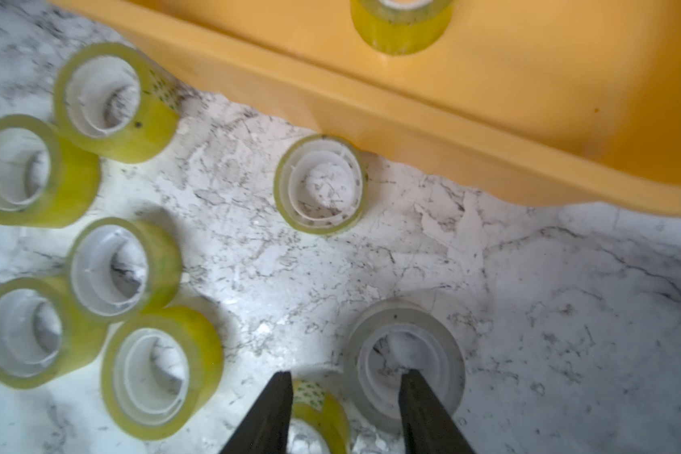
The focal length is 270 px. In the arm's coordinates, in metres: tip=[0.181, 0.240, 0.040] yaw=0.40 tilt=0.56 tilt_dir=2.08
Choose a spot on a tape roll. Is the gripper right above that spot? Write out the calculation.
Tape roll: at (115, 93)
Going straight down, the gripper lands at: (353, 364)
Gap right in the picture ≈ -0.125 m
Gap up in the picture ≈ 0.123 m
Picture right, in the arm's axes = (cos(yaw), sin(yaw)) = (cos(0.40), sin(0.40)) = (0.921, 0.389)
Picture up, in the arm's axes = (-sin(yaw), cos(yaw)) = (-0.389, 0.921)
Move = gap right · picture right + gap up · picture up = -0.125 · (0.921, 0.389) + 0.123 · (-0.389, 0.921) = (-0.163, 0.065) m
New position = tip + move = (0.181, 0.240) + (-0.163, 0.065) = (0.018, 0.305) m
Length of the move = √((-0.163)² + 0.065²) = 0.175 m
Lined up (within 0.02 m)? 0.175 ≥ 0.02, so no
